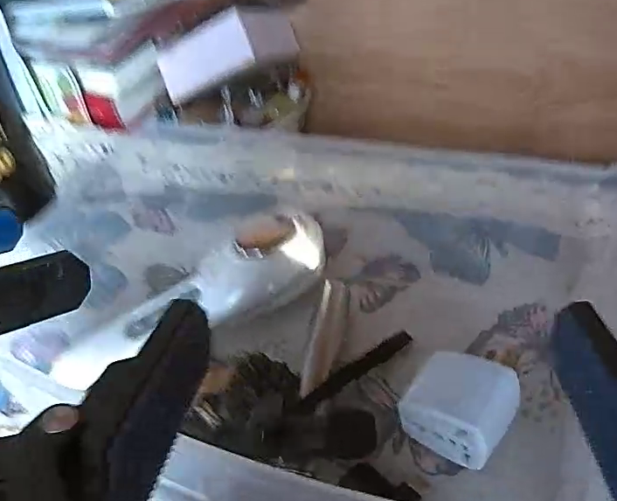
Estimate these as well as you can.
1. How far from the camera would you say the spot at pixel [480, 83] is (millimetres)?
334
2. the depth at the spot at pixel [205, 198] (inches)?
13.4
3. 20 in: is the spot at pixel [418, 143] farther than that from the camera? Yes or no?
No.
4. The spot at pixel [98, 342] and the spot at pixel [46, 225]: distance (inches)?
5.2
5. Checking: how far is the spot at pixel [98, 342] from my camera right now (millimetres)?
243
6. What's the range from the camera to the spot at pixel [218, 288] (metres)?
0.248
